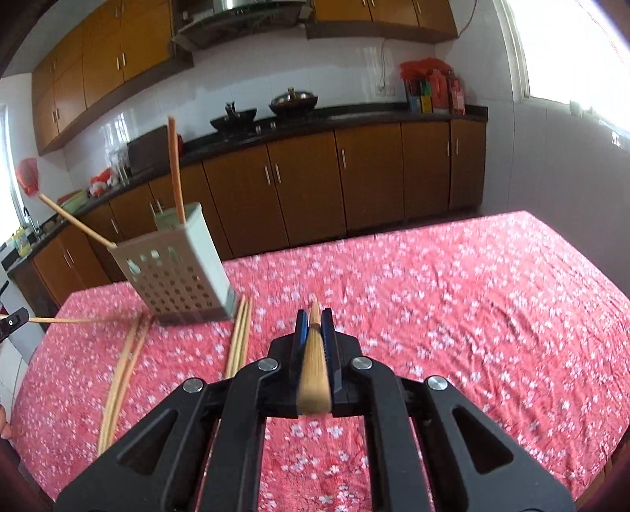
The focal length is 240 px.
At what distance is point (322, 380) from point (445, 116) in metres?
1.74

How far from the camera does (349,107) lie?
1.65m

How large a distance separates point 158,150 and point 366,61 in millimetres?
1808

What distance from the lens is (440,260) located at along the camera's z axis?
34.2cm

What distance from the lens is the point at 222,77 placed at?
1.38 metres

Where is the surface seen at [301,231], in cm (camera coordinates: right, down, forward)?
(-8.4, -15.5, 154.7)

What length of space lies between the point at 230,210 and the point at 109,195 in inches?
35.75

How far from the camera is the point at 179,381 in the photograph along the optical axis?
0.23 metres

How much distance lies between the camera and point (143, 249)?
0.755 feet

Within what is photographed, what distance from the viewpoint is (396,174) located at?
142.3cm

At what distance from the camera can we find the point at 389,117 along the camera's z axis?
1232mm

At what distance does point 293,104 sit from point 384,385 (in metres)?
1.56

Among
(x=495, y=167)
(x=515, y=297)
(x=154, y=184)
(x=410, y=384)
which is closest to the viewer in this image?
(x=410, y=384)

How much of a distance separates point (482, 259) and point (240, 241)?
4.618 ft

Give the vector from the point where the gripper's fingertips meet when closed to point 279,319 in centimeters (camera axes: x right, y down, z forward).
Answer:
(-4.5, 4.3, 16.7)

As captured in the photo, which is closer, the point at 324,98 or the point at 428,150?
the point at 428,150

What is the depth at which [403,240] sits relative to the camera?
402 mm

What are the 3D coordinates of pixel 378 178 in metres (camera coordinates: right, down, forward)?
(0.395, -0.481, 1.424)

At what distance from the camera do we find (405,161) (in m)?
1.38

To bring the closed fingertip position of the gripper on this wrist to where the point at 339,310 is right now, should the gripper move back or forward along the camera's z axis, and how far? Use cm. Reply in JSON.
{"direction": "forward", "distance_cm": 16.5}

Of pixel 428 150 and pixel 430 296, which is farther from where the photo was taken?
pixel 428 150

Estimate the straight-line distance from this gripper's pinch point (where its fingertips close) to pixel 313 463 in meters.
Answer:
0.14

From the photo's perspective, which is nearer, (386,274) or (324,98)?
(386,274)

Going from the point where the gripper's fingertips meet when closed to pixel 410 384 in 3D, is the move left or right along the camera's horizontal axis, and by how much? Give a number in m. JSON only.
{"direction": "right", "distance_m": 0.031}

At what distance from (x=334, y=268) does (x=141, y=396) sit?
33.0 cm

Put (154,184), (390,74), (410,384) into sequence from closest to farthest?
(410,384) → (154,184) → (390,74)

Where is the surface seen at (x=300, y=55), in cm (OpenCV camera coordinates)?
(-10.6, -152.6, 138.1)
